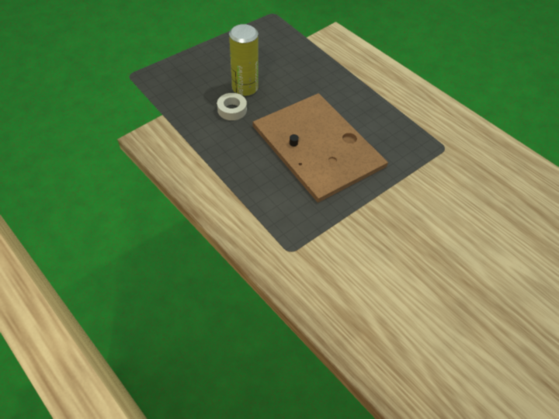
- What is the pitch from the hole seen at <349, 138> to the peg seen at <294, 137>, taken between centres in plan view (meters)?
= 0.106
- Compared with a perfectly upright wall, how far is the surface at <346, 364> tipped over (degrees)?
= 90
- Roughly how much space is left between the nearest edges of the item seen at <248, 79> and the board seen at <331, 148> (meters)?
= 0.073
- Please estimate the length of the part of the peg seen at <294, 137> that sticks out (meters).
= 0.016
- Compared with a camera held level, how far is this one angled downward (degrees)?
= 54
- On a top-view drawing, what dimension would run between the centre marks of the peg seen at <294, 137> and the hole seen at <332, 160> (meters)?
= 0.080
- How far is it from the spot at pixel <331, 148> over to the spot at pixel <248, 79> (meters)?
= 0.217
